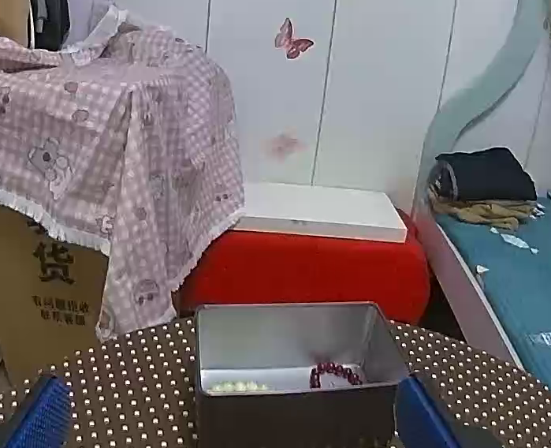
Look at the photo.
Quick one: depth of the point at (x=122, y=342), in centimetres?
41.4
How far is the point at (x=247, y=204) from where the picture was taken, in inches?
60.0
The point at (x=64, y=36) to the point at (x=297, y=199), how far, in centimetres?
92.4
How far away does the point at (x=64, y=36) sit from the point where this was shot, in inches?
53.3
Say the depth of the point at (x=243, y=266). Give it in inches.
57.1
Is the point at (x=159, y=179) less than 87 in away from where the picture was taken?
Yep.
